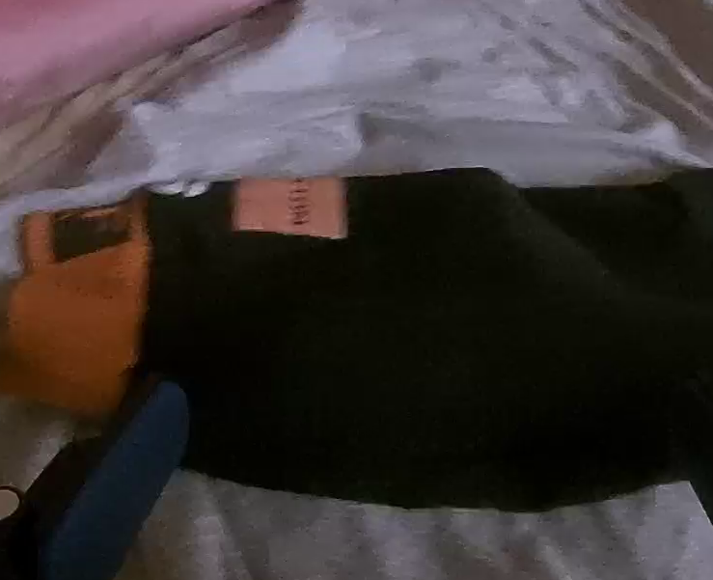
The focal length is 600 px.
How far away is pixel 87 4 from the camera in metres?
0.235

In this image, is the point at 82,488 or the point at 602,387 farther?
the point at 602,387

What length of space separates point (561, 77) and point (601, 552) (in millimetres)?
251

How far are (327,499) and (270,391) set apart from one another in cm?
3.7

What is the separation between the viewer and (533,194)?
0.241m

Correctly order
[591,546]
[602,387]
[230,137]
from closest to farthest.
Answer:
[591,546] → [602,387] → [230,137]

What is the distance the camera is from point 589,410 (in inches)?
7.20

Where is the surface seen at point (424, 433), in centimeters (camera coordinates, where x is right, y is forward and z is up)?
(2.0, 17.9, -4.5)

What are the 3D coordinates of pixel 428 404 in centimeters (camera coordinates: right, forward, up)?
(2.2, 18.5, -3.6)

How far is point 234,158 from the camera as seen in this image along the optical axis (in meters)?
0.245

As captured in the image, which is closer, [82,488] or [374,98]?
[82,488]

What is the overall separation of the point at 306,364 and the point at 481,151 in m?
0.133

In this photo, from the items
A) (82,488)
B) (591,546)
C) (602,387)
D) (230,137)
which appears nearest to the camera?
(82,488)

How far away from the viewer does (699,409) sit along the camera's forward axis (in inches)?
3.76

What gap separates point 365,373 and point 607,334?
0.283ft

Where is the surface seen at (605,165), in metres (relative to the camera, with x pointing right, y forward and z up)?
(0.116, 0.256, 0.057)

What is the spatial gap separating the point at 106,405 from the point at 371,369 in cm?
8.6

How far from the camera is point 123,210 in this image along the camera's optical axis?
0.692 ft

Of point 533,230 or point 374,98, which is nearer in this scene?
point 533,230

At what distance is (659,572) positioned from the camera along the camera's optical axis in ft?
0.511

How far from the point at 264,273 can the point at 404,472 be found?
3.27 inches

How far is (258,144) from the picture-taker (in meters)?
0.251

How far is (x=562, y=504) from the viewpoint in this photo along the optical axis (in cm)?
17.1
